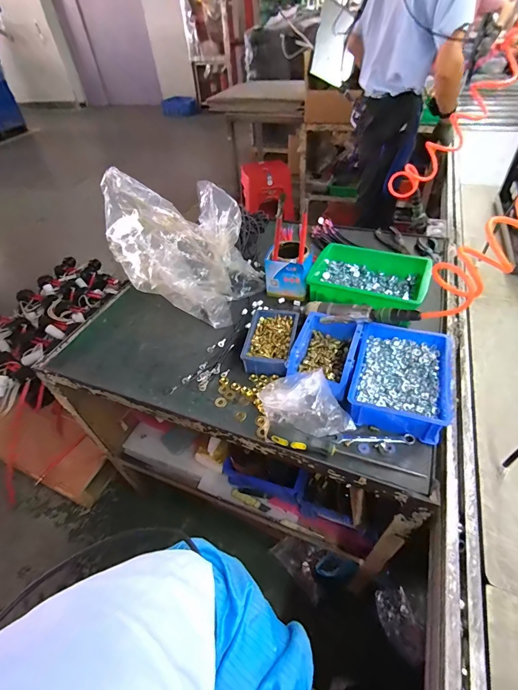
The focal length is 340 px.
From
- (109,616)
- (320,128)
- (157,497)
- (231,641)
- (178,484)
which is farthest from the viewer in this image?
(320,128)

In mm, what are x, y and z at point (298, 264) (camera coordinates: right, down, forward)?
(87, -178, 748)

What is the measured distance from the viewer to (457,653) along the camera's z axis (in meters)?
0.370

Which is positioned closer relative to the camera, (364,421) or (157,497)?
(364,421)

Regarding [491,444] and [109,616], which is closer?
[109,616]

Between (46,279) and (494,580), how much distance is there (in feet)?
6.766

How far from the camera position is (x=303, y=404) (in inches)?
21.41

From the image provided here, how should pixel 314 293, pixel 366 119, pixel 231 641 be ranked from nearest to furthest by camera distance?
pixel 231 641 < pixel 314 293 < pixel 366 119

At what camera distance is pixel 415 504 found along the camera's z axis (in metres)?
0.488

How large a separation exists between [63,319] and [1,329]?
0.965ft

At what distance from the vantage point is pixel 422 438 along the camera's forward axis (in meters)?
0.528

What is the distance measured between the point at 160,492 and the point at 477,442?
0.977 metres

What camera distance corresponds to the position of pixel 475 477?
49.9 centimetres

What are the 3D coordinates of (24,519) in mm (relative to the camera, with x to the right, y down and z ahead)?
(-836, 622, 1200)

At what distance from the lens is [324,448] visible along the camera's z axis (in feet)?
1.702

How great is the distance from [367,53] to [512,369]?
1.316 m

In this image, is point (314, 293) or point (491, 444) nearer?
point (491, 444)

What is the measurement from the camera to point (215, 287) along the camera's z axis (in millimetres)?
795

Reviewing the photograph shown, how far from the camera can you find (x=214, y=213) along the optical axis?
85.8cm

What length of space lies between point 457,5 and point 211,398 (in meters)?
1.300

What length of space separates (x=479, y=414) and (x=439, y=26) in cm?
116.4

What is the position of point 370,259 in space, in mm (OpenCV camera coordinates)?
(272, -209, 822)

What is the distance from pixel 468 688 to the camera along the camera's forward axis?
35.3cm
